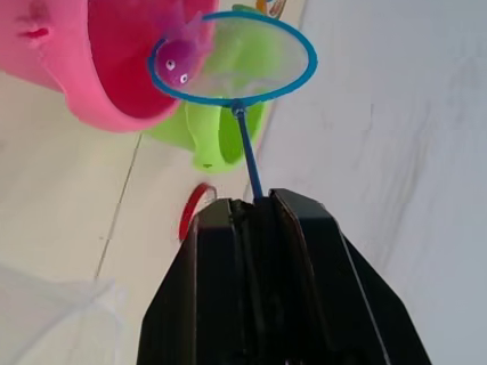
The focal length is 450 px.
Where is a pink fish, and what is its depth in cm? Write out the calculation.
Position in the image: (183, 50)
Edge pixels: (164, 38), (202, 55)
Span in pixels = √((202 − 164)² + (55 − 38)²) = 42 px
Physical span ≈ 1.9 cm
Distance from the camera = focal length × physical span ÷ span in pixels = 450 × 1.9 ÷ 42 = 20.4 cm
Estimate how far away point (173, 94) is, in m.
0.173
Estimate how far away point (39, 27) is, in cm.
15.8
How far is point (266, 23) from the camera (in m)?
0.217
